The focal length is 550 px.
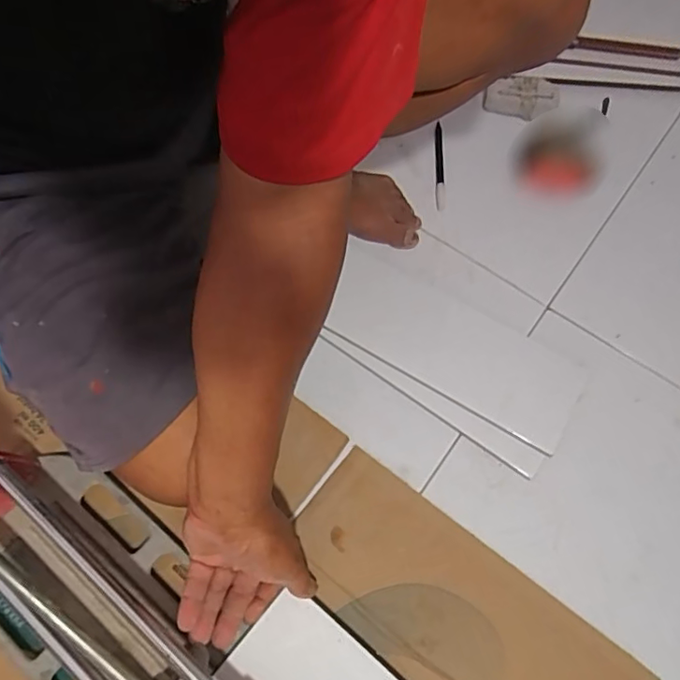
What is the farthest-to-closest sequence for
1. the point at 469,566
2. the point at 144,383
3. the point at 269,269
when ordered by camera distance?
the point at 469,566
the point at 144,383
the point at 269,269

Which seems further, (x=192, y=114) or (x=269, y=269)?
(x=192, y=114)

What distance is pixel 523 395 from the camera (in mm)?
584

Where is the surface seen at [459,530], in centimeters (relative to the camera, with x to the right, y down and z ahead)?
(11.5, 18.3, 52.9)

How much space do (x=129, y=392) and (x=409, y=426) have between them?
282 millimetres

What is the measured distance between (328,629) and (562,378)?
342mm

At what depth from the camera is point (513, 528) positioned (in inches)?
21.11

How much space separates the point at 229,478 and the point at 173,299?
0.155 metres

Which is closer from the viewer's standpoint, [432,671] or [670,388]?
[432,671]

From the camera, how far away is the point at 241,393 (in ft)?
1.257

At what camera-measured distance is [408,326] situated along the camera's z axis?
0.626 m

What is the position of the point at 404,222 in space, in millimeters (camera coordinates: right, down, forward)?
(78, -143, 671)

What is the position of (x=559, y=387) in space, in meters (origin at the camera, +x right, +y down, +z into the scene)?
(0.232, 0.050, 0.583)

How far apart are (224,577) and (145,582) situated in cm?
8.1

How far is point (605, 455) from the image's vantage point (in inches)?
21.79

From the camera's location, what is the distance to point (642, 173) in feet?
2.422

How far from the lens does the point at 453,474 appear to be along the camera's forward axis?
0.554m

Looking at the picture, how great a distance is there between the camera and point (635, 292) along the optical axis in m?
0.772

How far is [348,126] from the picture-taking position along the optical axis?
11.88 inches

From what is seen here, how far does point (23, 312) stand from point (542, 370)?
493mm

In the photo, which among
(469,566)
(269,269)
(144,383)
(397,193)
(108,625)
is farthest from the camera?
(397,193)

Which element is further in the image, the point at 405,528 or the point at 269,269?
the point at 405,528

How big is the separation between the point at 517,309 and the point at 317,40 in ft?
1.463
